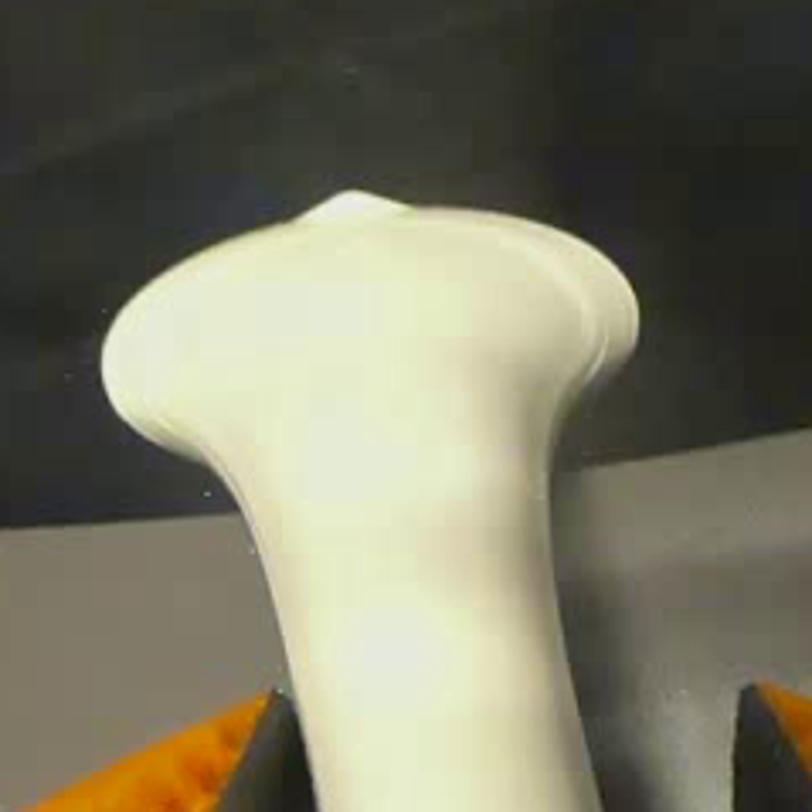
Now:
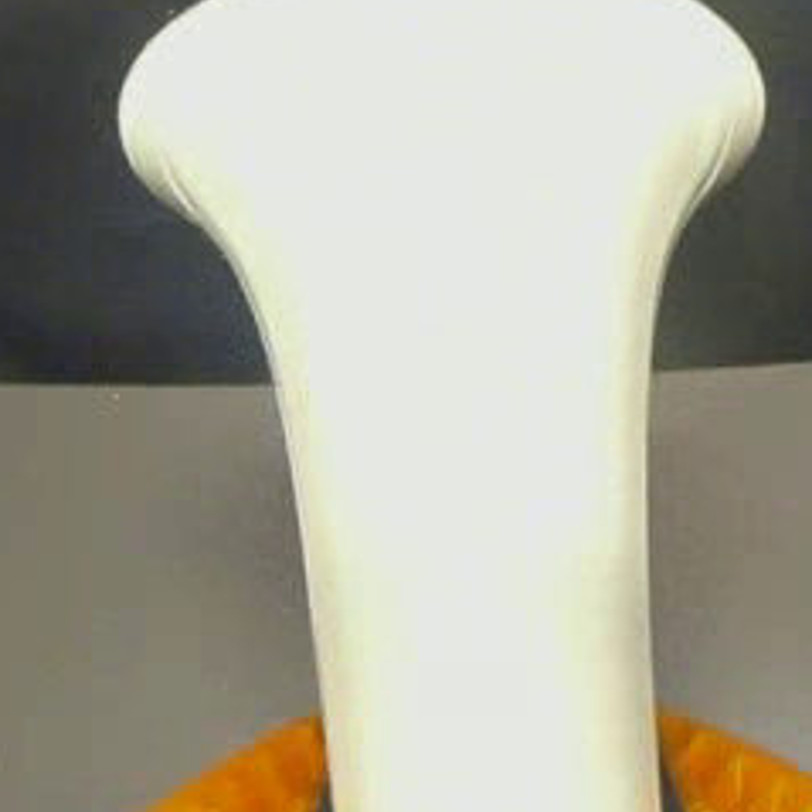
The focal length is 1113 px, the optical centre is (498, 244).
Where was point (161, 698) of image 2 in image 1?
out of view
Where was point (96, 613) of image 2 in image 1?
out of view
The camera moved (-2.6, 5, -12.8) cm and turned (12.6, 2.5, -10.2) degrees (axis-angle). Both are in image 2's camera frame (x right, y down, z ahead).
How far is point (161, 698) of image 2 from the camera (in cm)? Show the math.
Match in image 1: out of view, so can't triangulate
Estimated depth ≈ 24.6 cm
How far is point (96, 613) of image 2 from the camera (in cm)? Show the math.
Match in image 1: out of view, so can't triangulate
Estimated depth ≈ 27.3 cm
